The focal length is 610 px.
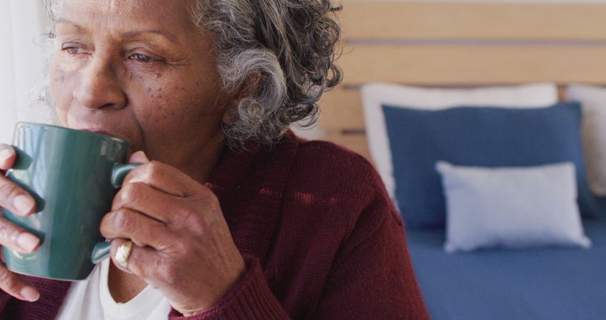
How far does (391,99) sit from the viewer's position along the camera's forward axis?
247cm

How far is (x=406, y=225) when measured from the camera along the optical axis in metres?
2.27

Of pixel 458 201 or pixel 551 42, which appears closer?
pixel 458 201

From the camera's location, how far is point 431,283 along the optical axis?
182cm

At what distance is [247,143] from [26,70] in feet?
2.20

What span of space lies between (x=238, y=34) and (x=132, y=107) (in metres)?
0.19

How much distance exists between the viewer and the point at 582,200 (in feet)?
7.94

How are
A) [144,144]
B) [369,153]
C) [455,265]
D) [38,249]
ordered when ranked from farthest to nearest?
[369,153], [455,265], [144,144], [38,249]

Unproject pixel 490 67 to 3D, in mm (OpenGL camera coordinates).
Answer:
(820, 407, -2738)

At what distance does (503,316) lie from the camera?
1630mm

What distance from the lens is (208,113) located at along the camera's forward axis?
34.7 inches

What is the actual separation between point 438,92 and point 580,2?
87cm

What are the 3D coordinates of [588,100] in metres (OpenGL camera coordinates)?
(1.23, 0.26, -2.72)

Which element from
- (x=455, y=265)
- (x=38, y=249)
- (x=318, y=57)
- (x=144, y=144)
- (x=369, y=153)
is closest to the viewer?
(x=38, y=249)

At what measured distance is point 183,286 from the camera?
2.01 ft

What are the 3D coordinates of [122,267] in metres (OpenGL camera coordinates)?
(-0.18, -0.10, -0.59)

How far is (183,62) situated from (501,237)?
1.55 m

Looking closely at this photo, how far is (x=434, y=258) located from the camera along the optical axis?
6.58ft

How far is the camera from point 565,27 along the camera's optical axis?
279 cm

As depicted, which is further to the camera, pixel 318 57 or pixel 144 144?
pixel 318 57

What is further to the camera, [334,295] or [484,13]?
[484,13]

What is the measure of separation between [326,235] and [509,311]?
0.97m

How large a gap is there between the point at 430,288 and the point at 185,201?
4.38 feet
